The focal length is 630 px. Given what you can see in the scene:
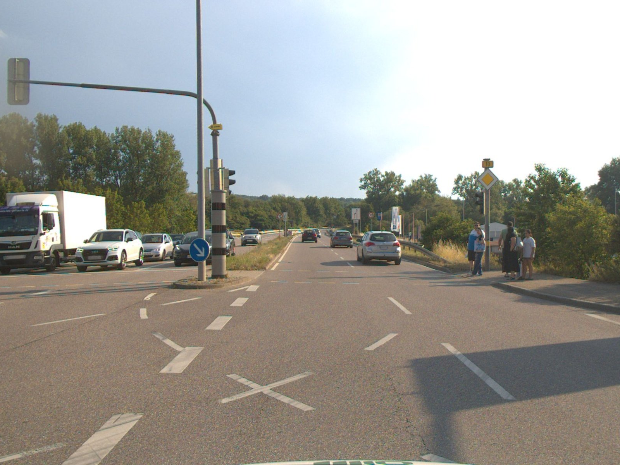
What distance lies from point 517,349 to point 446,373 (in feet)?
5.86

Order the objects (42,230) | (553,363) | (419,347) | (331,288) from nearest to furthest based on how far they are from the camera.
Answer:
(553,363)
(419,347)
(331,288)
(42,230)

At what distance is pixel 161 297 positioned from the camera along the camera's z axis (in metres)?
14.0

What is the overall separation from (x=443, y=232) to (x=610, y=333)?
3273cm

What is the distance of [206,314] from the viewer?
36.8 feet

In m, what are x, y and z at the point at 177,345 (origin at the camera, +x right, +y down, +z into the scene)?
(-1.74, 1.41, 8.30)

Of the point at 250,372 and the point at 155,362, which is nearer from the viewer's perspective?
the point at 250,372

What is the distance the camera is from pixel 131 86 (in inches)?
742

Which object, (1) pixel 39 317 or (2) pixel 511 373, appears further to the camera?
(1) pixel 39 317

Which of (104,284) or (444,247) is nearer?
(104,284)

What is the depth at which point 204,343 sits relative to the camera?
335 inches

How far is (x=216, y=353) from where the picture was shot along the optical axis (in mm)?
7781

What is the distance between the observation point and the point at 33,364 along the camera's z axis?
707 centimetres

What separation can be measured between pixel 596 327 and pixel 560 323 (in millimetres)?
553

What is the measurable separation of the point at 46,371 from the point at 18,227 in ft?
75.7

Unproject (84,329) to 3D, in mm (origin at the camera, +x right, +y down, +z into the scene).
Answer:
(-3397, 1393, 9551)

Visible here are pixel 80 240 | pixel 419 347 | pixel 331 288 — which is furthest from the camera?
pixel 80 240

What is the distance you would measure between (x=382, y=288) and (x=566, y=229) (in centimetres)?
812

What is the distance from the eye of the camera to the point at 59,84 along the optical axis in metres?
18.8

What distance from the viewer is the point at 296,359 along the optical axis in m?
7.47

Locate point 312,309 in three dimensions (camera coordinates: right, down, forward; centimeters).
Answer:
(4, 142, 1205)

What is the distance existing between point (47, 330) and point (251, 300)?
4816 millimetres

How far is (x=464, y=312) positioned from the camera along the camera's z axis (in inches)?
464
